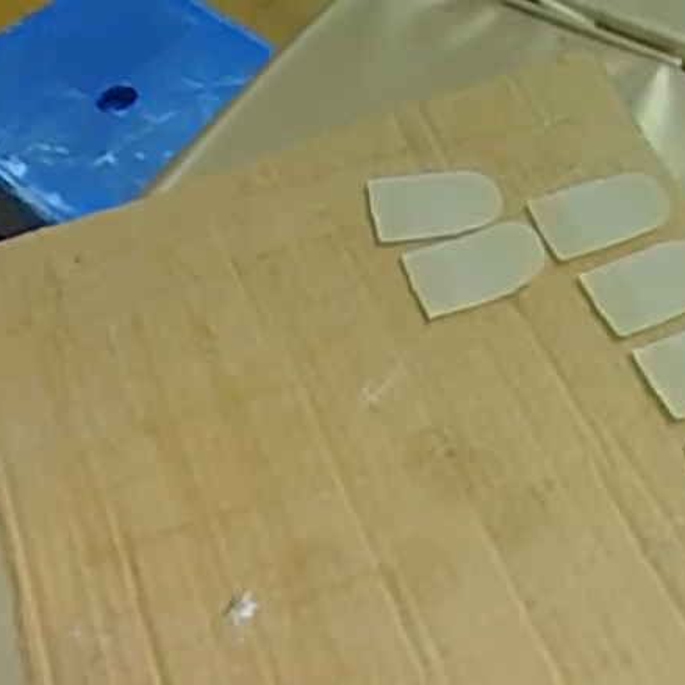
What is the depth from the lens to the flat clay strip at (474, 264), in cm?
37.4
